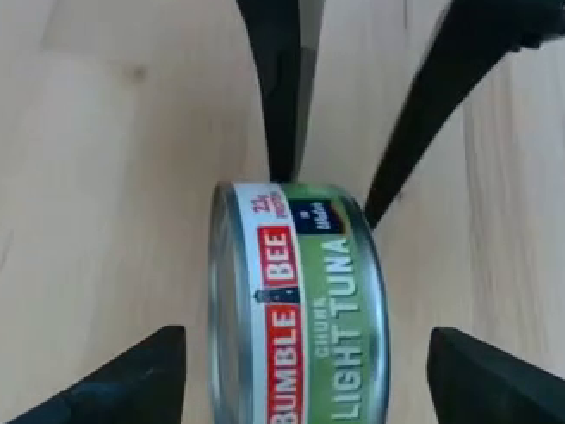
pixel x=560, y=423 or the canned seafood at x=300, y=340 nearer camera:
Pixel x=560, y=423.
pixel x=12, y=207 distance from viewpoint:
20.0cm.
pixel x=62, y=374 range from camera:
17.7cm.
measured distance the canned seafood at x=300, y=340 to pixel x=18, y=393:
10.7cm.
